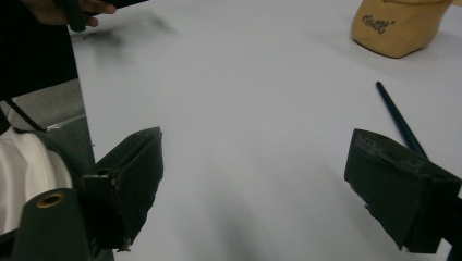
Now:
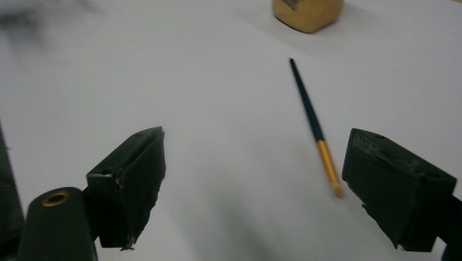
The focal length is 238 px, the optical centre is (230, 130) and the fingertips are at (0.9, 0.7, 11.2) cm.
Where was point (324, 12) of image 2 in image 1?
[417, 36]
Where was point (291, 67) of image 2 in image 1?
[378, 90]
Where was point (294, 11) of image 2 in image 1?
[381, 34]
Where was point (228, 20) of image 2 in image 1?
[302, 42]
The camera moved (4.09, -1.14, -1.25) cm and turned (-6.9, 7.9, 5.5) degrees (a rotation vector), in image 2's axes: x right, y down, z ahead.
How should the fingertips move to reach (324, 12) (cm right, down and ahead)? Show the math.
Match in image 1: (417, 36)
Lens distortion: small
Without the rotation = (417, 36) rotated by (6.9, -7.9, -5.5) degrees = (367, -4)
Disparity in x = 367 − 324 = 43 px
Pixels from centre = 367 − 230 = 137 px
Depth = (focal length × move right − pixels from centre × move ahead) ÷ disparity = (238 × 4.09 − 137 × (-1.25)) ÷ 43 = (973.42 − (-171.25)) ÷ 43 = 1144.67 ÷ 43 = 26.6 cm
Right of the camera ≈ 10.5 cm
Down from the camera ≈ -13.4 cm
From the fingertips = (right, down, depth) − fingertips = (10.5, -13.4, 26.6) − (0.9, 0.7, 11.2) = (9.6, -14.1, 15.4) cm
Is that point where the fingertips would close? no
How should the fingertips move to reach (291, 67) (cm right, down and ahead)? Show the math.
Match in image 1: (378, 90)
Lens distortion: small
Without the rotation = (378, 90) rotated by (6.9, -7.9, -5.5) degrees = (334, 52)
Disparity in x = 334 − 291 = 43 px
Pixels from centre = 334 − 230 = 104 px
Depth = (focal length × move right − pixels from centre × move ahead) ÷ disparity = (238 × 4.09 − 104 × (-1.25)) ÷ 43 = (973.42 − (-130)) ÷ 43 = 1103.42 ÷ 43 = 25.7 cm
Right of the camera = (x − centre x) × depth ÷ focal length = (291 − 230) × 25.7 ÷ 238 = 6.6 cm
Down from the camera = (y − centre y) × depth ÷ focal length = (67 − 130) × 25.7 ÷ 238 = -6.8 cm
From the fingertips = (right, down, depth) − fingertips = (6.6, -6.8, 25.7) − (0.9, 0.7, 11.2) = (5.7, -7.5, 14.5) cm
Is that point where the fingertips would close? no
